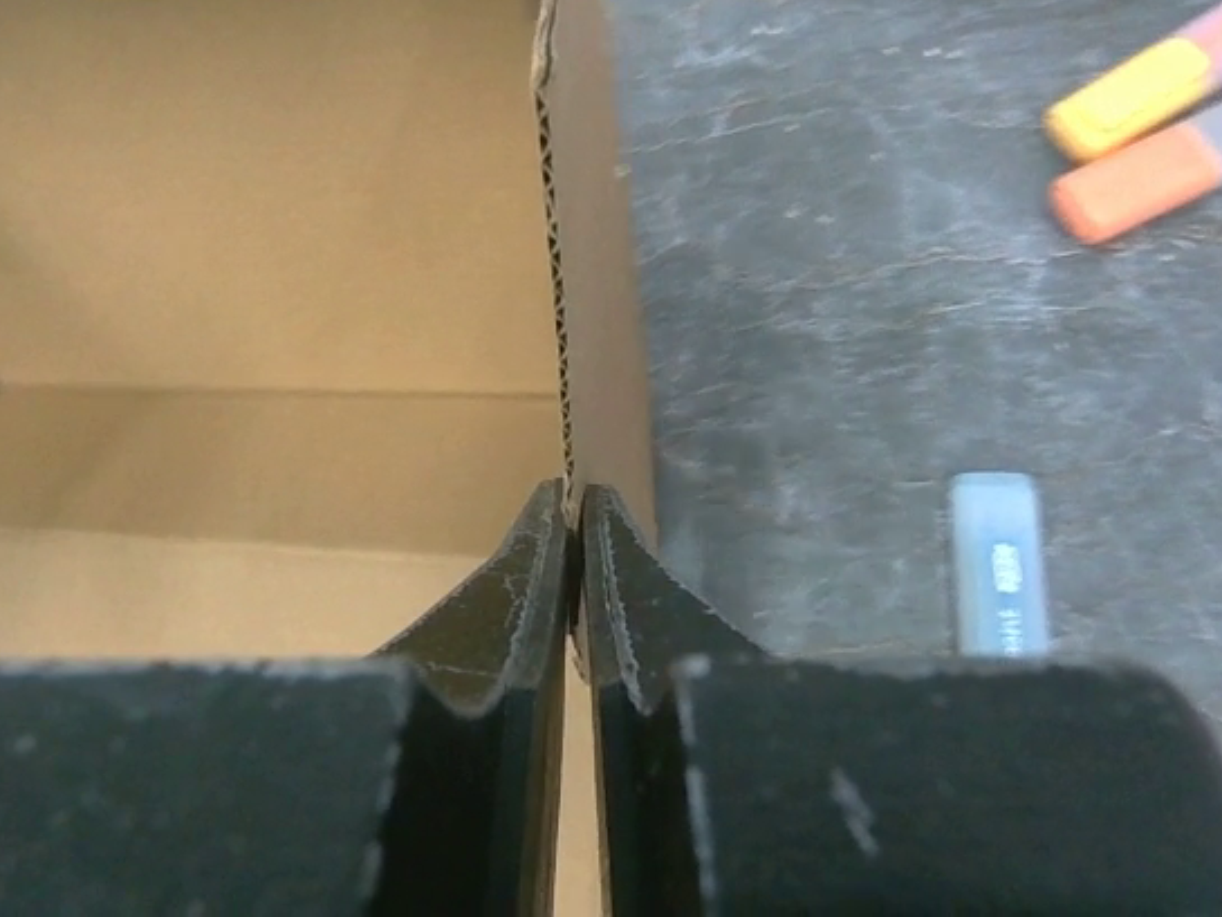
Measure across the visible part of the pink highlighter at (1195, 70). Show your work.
True size ~ 2.2 cm
Edge pixels: (1173, 34), (1210, 94)
Size in the image = sqrt((1210 - 1173)**2 + (94 - 34)**2) = 70 px
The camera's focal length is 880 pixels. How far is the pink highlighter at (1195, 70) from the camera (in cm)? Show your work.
Depth = focal length * true size / size in the image = 880 * 2.2 / 70 = 27.7 cm
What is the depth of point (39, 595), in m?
0.28
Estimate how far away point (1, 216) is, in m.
0.25
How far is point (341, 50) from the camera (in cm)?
19.4
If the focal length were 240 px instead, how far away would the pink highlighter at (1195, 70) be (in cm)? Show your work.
Depth = focal length * true size / size in the image = 240 * 2.2 / 70 = 7.5 cm
